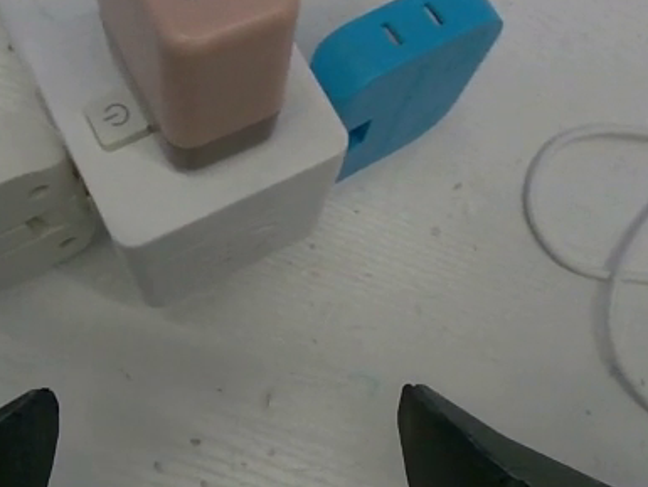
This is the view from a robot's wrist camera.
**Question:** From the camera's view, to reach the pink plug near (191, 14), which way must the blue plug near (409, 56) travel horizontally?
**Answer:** left

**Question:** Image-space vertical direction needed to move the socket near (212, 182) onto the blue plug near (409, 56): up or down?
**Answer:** up

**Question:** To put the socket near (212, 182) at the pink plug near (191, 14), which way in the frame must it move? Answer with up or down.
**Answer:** up

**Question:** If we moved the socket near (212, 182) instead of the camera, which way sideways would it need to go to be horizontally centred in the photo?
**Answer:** right

